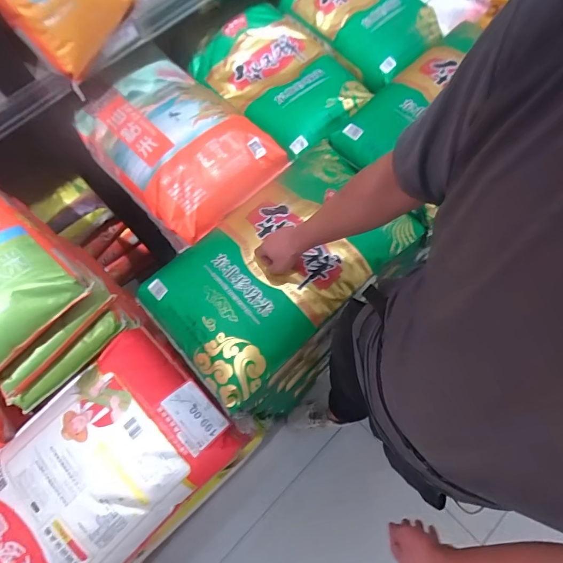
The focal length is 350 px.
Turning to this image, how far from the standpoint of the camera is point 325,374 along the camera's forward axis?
139.8 centimetres

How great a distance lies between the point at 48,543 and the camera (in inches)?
25.57

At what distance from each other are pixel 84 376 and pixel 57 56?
0.693 m

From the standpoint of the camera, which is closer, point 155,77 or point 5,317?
point 5,317

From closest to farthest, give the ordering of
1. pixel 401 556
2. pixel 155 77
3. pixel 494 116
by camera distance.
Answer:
pixel 494 116 < pixel 401 556 < pixel 155 77

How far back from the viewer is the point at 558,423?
235 millimetres

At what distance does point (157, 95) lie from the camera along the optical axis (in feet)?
2.905

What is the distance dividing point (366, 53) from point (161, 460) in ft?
4.000

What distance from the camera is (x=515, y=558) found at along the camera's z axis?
0.408m

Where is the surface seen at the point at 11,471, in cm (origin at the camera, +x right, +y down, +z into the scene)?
(-52.2, 36.7, 68.2)

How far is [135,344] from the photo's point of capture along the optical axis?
0.807 meters

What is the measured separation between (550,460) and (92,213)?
4.109 ft

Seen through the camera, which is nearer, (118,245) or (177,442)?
(177,442)

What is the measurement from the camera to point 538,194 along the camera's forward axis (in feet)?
0.730

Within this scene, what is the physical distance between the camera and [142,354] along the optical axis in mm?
796

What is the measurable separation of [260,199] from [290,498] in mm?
1140

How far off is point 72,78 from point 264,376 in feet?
2.595

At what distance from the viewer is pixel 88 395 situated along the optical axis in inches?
29.10

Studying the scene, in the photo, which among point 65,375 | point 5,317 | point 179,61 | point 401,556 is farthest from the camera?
point 179,61

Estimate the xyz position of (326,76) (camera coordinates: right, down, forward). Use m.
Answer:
(0.127, -0.587, 1.009)

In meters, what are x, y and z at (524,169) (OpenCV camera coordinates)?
(0.159, -0.074, 0.232)

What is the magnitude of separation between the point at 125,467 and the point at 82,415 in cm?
13.8

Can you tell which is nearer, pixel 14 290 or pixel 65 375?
pixel 14 290
